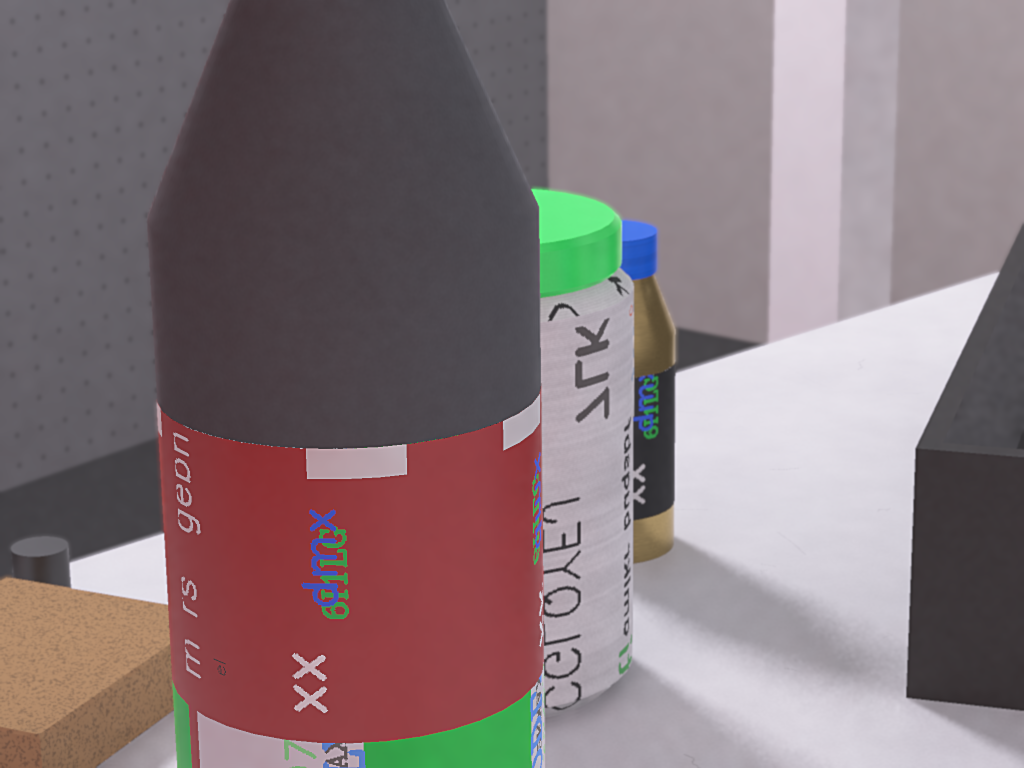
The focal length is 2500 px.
pixel column 286, row 672 depth value - 18.7 in
d(pixel column 112, row 37, pixel column 628, row 651) - 123.0 in
nearer the camera, pixel column 112, row 37 or pixel column 628, row 651 - pixel column 628, row 651
straight-line distance pixel column 596, row 97 to pixel column 127, row 629 - 151.3 in
closest between pixel column 665, row 470 and pixel column 167, row 677 - pixel column 167, row 677
